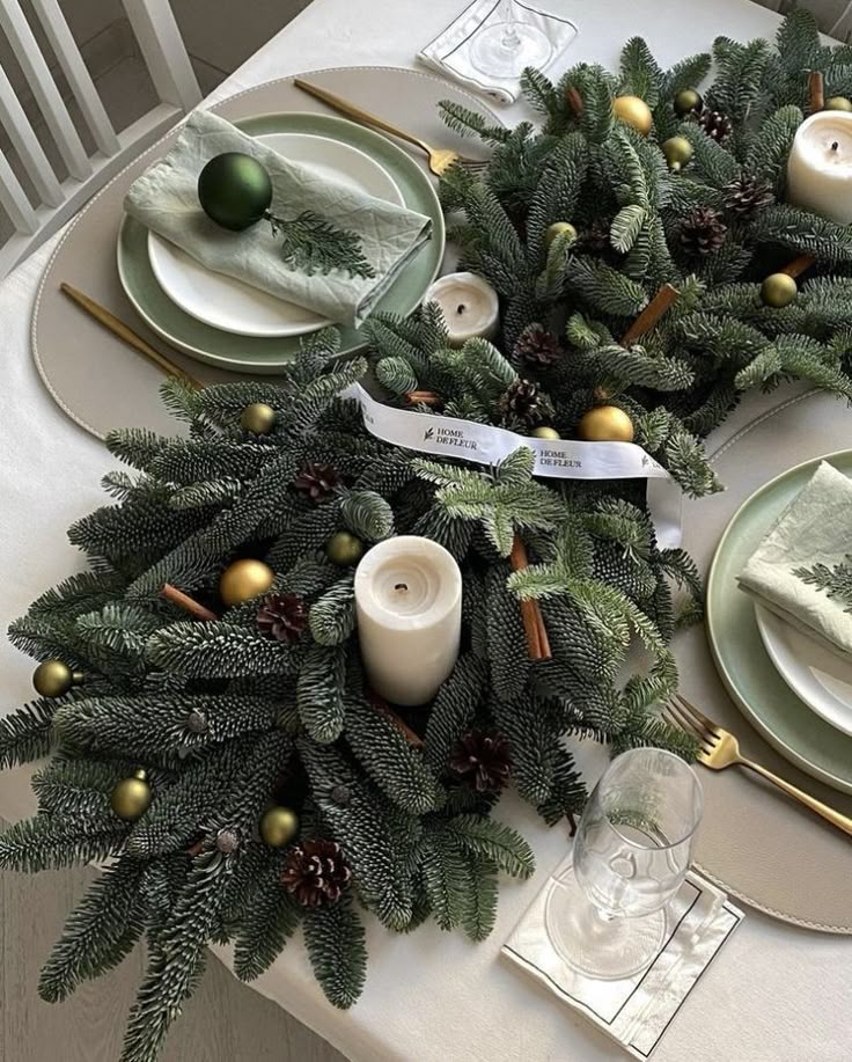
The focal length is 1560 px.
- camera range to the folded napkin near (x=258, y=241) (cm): 127.3
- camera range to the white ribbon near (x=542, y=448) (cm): 112.1
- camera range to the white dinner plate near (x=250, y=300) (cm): 126.4
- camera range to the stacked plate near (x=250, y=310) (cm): 125.8
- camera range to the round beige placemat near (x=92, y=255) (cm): 130.2
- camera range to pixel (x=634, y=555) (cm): 111.3
